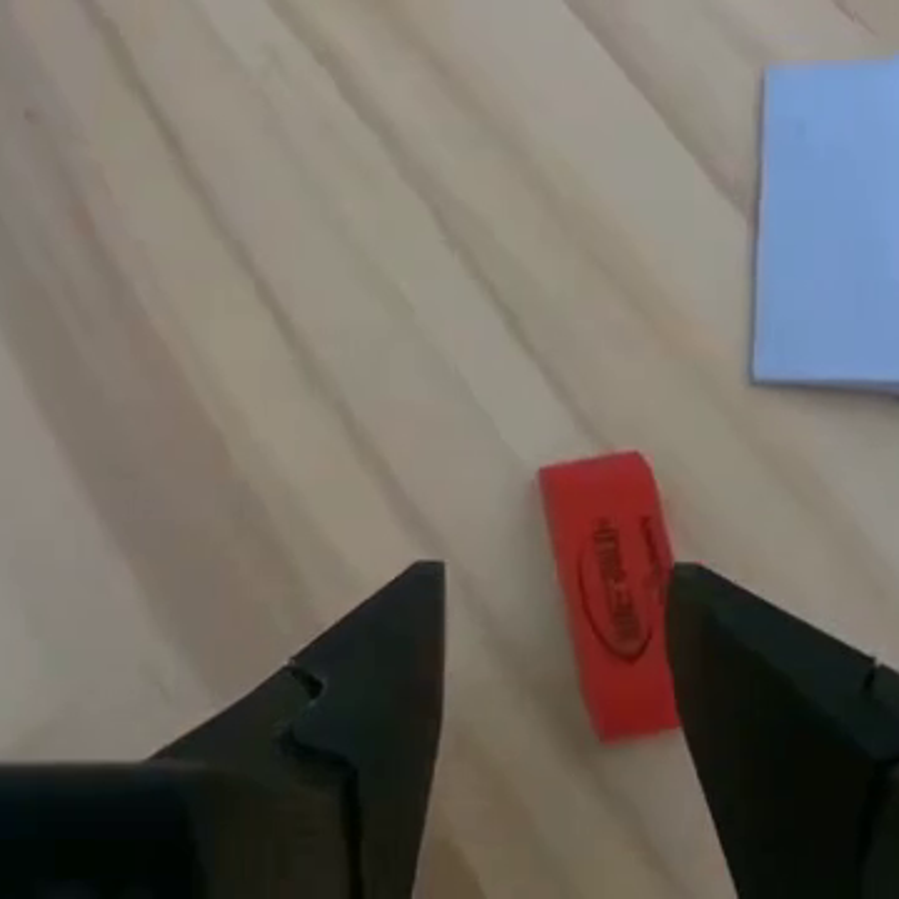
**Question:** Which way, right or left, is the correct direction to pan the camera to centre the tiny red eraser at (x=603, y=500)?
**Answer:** right

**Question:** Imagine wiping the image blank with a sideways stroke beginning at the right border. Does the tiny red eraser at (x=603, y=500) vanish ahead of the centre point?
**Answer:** yes

